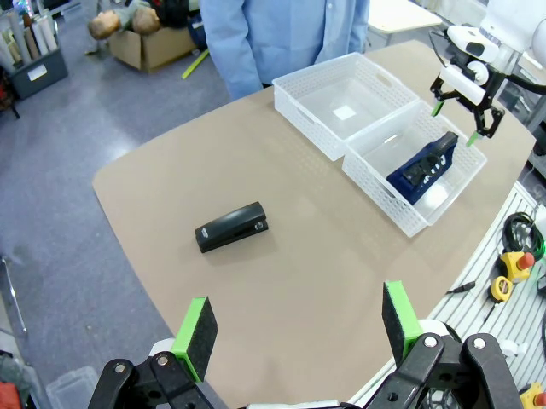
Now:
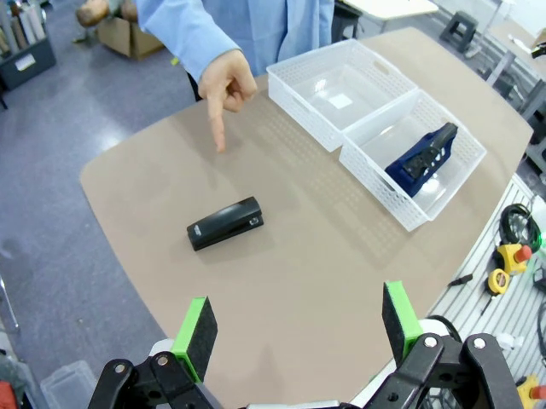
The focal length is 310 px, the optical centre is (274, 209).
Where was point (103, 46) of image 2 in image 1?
[115, 59]
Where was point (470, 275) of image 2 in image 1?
[473, 283]
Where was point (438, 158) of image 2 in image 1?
[438, 166]
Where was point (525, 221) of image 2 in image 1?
[528, 229]
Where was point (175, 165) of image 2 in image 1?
[184, 173]
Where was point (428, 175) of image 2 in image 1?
[429, 182]
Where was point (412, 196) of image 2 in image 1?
[413, 203]
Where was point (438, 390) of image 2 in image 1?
[441, 396]
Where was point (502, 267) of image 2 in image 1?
[505, 274]
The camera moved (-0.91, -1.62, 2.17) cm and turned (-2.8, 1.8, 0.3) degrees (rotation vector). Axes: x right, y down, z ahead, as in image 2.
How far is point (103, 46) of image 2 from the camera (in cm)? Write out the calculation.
In image 1: (115, 59)
Lens distortion: too large to triangulate
Depth ≈ 211.7 cm
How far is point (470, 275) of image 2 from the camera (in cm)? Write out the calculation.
In image 1: (473, 283)
Lens distortion: too large to triangulate
Depth ≈ 63.0 cm
